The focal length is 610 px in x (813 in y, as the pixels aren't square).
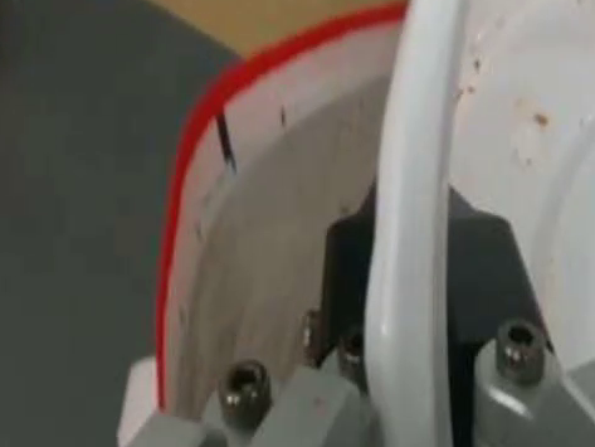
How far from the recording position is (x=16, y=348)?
0.412 m

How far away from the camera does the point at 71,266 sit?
0.435m

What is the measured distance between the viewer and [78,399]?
404mm

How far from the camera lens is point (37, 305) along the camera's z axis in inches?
16.64

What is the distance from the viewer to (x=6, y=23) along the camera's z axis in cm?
50.5

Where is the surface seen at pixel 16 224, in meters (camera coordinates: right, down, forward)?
(-0.192, 0.000, 0.442)

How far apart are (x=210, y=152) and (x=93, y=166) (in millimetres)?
319

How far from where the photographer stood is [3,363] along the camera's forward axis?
408mm

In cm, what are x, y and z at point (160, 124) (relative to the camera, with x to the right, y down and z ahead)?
(-10.5, -5.8, 48.3)

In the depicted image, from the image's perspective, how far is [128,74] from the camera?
49.8 centimetres

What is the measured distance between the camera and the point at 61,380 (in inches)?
16.01

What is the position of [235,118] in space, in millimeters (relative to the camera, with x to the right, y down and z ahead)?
(-17, -22, 172)

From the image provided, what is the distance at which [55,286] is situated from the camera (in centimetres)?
42.9
